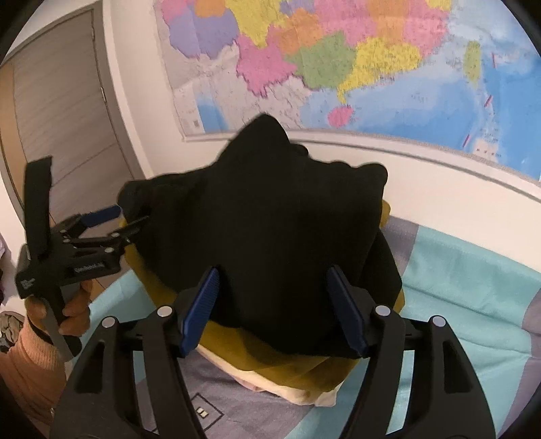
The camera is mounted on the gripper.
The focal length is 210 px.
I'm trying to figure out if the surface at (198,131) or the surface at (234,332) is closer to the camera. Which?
the surface at (234,332)
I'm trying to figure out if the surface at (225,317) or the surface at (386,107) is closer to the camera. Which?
the surface at (225,317)
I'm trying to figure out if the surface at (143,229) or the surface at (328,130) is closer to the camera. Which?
the surface at (143,229)
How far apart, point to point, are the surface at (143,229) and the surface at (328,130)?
approx. 0.250m
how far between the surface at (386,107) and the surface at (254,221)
approx. 0.192m
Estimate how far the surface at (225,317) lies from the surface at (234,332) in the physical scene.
approx. 0.016m
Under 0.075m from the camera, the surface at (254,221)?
nope
